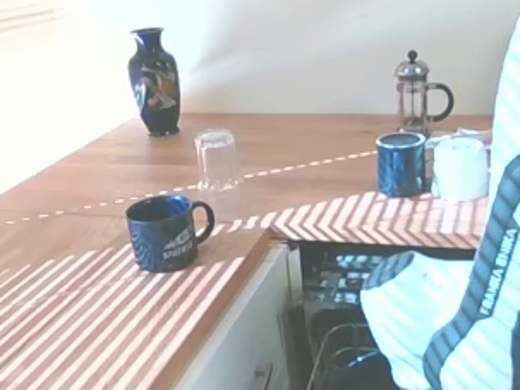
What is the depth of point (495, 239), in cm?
58.2
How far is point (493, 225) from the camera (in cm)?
58.2
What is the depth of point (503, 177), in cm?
57.8
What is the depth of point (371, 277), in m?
0.746
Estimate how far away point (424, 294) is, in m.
0.716
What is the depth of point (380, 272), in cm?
74.5
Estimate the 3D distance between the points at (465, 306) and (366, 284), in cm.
15.5
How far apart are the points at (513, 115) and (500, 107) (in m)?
0.022
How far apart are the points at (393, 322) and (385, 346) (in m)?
0.036
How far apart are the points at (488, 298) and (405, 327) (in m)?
0.141
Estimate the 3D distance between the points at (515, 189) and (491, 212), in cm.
3.1
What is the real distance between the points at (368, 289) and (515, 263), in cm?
19.1
